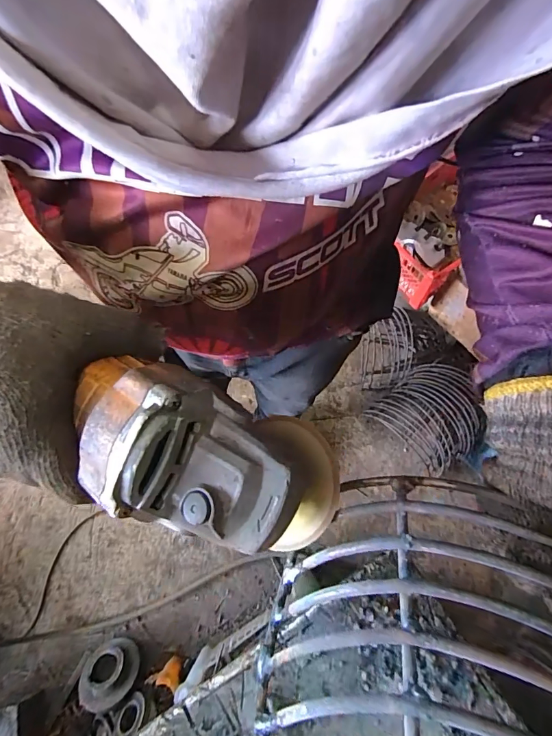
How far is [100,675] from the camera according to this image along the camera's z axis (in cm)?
87.8

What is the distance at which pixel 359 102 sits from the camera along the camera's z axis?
0.149 metres

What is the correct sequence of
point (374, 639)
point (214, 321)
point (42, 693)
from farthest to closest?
point (42, 693) → point (214, 321) → point (374, 639)

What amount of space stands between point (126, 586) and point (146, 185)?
42.67 inches

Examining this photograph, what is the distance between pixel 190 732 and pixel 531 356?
0.258 metres

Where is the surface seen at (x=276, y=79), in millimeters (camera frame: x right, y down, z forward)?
(0, -112, 154)

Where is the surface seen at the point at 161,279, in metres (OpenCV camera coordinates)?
(-0.070, -0.054, 0.244)

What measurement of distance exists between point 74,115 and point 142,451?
131mm

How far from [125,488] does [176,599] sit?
3.286 feet

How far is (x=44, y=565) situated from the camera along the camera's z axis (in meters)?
1.030

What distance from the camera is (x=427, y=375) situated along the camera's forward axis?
3.646 ft

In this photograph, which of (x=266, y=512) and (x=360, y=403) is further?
(x=360, y=403)

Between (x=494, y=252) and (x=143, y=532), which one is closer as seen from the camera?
(x=494, y=252)

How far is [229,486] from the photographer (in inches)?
7.00

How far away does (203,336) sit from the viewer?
29.9cm

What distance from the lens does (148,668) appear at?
91.2cm

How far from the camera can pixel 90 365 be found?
209 millimetres

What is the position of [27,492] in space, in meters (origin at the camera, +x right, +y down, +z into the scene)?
(-0.693, 0.347, 1.110)

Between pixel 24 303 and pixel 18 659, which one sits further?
pixel 18 659

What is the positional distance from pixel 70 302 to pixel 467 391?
1.071 metres

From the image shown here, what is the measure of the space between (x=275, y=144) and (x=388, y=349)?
104.2 cm

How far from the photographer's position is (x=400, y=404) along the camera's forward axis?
1.099 m

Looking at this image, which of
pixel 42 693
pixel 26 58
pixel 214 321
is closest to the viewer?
pixel 26 58
